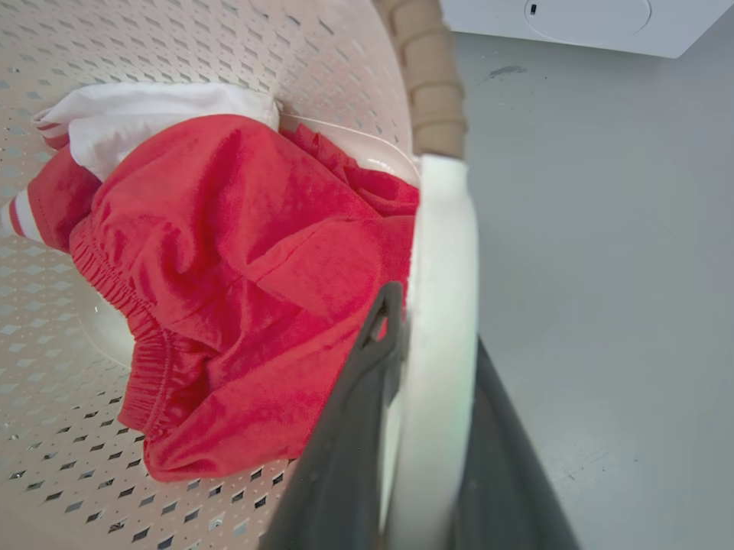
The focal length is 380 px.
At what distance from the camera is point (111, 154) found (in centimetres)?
24.1

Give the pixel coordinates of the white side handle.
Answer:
[438,228]

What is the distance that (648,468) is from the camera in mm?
226

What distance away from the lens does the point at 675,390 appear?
0.223 meters

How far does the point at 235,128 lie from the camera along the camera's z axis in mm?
209

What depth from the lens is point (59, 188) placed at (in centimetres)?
23.6

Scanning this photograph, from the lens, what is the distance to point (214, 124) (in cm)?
20.9
